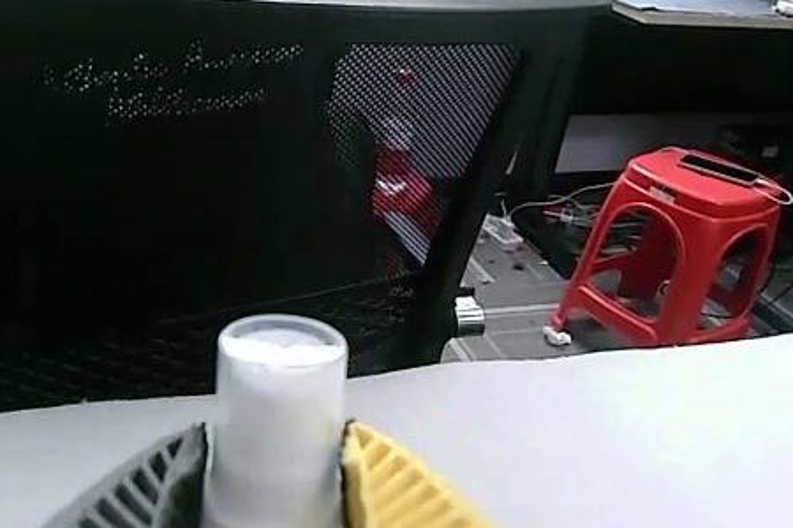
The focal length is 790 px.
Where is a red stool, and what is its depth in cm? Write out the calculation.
Location: (686, 240)
Edge pixels: (588, 230), (761, 286)
Apparent span = √((761 - 588)² + (286 - 230)²) = 182 px
Real span ≈ 39.9 cm
Distance from the camera = focal length × real span / apparent span = 790 × 39.9 / 182 = 173.2 cm
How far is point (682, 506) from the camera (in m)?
0.409
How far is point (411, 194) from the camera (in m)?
0.632
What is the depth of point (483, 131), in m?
0.604
